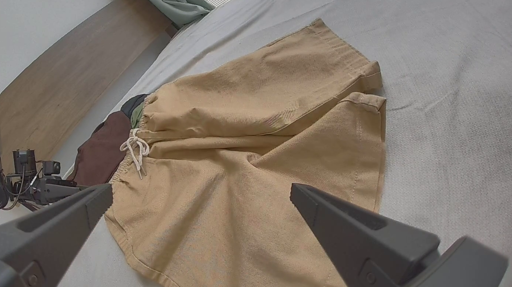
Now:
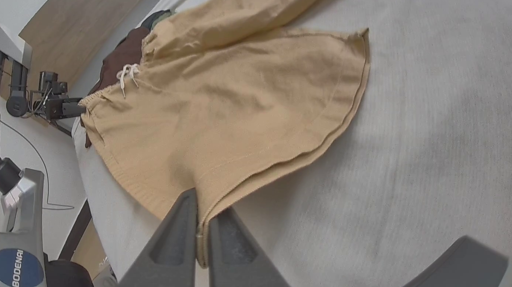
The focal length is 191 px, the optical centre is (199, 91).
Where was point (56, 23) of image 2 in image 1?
[33, 95]
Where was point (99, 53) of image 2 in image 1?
[76, 130]
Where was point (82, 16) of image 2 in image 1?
[61, 89]
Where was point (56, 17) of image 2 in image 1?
[33, 87]
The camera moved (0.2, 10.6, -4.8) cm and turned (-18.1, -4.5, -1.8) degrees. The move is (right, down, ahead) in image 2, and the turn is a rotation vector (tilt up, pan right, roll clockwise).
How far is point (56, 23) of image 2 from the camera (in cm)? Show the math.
Same point in image 1: (33, 95)
Lens distortion: too large to triangulate
Estimated depth: about 81.8 cm
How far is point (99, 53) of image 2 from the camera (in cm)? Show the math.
Same point in image 1: (76, 130)
Lens distortion: too large to triangulate
Estimated depth: about 96.9 cm
